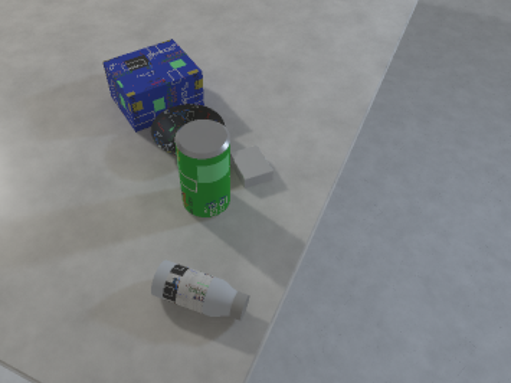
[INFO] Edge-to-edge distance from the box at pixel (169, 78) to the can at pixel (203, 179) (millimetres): 142 mm
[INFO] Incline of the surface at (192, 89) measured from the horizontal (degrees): 90°
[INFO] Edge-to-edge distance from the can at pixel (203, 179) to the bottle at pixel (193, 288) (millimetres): 88 mm
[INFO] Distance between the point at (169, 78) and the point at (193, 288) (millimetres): 343 mm
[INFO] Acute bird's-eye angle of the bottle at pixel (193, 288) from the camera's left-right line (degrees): 19°
